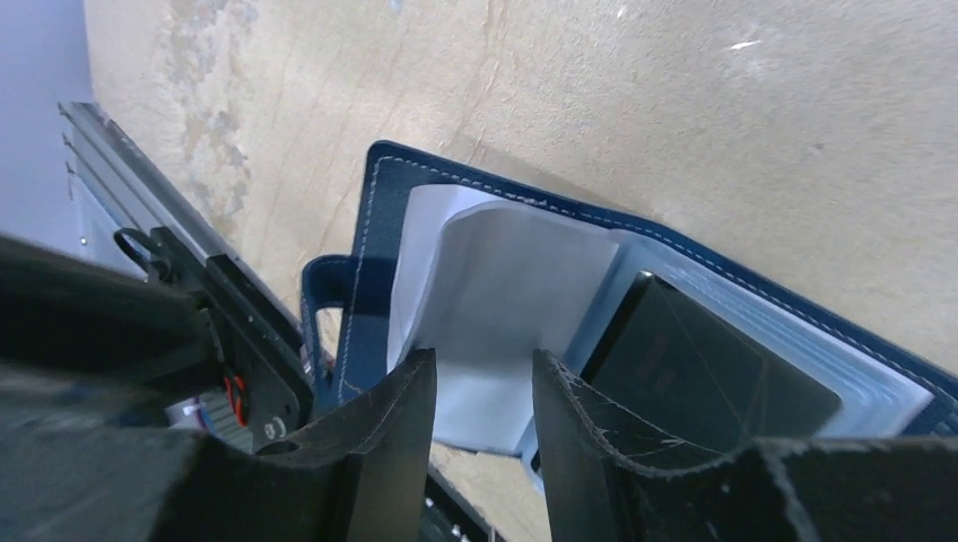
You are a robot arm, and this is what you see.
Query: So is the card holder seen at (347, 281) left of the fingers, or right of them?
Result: left
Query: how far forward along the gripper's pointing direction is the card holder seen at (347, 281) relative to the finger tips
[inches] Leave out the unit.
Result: 0.8
